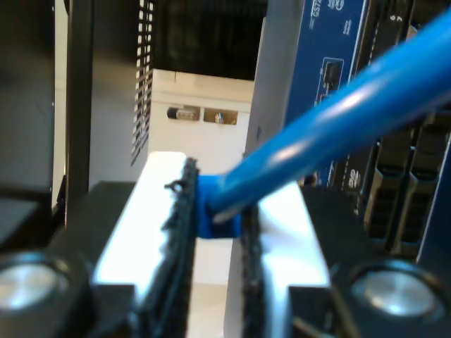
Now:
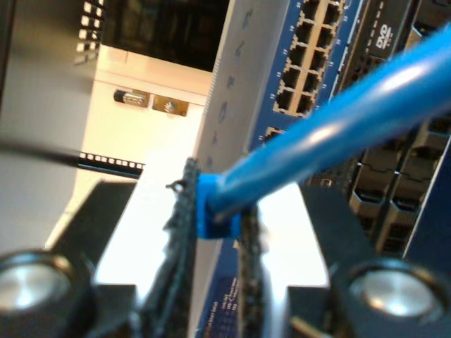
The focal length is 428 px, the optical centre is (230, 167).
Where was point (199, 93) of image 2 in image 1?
[245, 101]
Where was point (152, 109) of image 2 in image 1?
[203, 121]
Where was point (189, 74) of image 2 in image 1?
[235, 85]
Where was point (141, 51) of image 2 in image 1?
[188, 69]
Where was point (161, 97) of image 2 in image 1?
[211, 109]
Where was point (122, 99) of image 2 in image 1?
[175, 116]
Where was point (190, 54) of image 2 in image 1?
[234, 66]
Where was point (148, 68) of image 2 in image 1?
[196, 84]
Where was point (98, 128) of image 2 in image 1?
[156, 145]
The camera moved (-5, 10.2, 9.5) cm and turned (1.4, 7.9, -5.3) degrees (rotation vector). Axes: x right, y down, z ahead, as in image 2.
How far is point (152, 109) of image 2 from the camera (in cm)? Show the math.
Match in image 1: (203, 121)
Lens distortion: small
Corrected for the turn = (203, 121) rotated by (-1.4, -7.9, 5.3) degrees = (147, 126)
Parallax in y = 126 - 109 = 17 px
Pixels from centre = 126 - 167 = -41 px
Depth = (focal length · move down - pixels from centre · move ahead) / parallax = (428 · 10.2 - (-41) · 9.5) / 17 = (4365.6 - (-389.5)) / 17 = 4755.1 / 17 = 279.7 cm
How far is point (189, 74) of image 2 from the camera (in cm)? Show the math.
Match in image 1: (235, 85)
Lens distortion: small
Corrected for the turn = (235, 85) rotated by (-1.4, -7.9, 5.3) degrees = (183, 93)
Parallax in y = 93 - 74 = 19 px
Pixels from centre = 93 - 167 = -74 px
Depth = (focal length · move down - pixels from centre · move ahead) / parallax = (428 · 10.2 - (-74) · 9.5) / 19 = (4365.6 - (-703)) / 19 = 5068.6 / 19 = 266.8 cm
